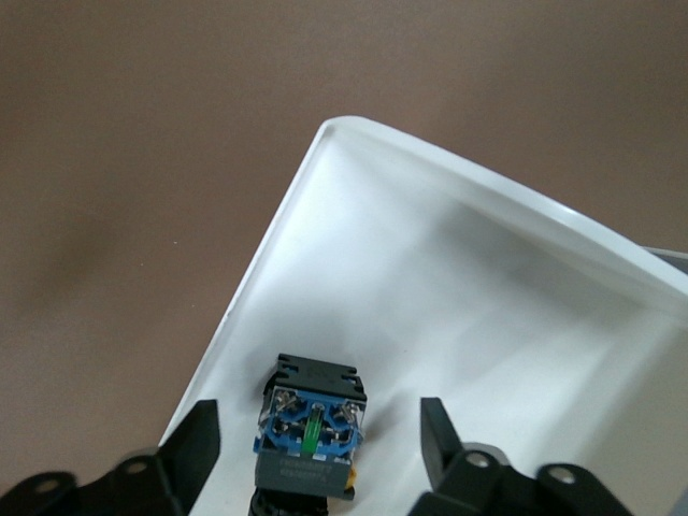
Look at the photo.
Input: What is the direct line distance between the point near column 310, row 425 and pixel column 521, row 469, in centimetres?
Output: About 9.6 centimetres
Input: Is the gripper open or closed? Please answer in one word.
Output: Open
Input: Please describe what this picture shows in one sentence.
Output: A small black and blue electrical component with a green part lies in a white tray on a brown surface, with two black gripper fingers at the lower edge of the view.
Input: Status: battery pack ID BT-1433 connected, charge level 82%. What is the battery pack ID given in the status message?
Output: BT-1433
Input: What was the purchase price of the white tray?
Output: The photo cannot show that.
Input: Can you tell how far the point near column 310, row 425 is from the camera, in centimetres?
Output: About 15.5 centimetres
